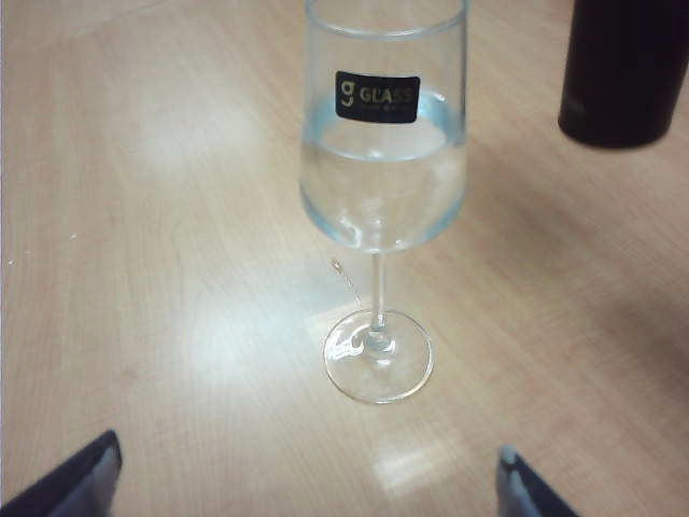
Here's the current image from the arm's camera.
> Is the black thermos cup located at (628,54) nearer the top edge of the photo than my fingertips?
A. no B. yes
B
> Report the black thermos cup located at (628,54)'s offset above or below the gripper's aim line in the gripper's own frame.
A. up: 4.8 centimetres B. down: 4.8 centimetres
A
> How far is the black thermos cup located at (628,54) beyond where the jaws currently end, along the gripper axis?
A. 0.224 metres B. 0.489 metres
A
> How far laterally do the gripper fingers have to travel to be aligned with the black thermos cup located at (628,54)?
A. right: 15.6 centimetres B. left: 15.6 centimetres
A
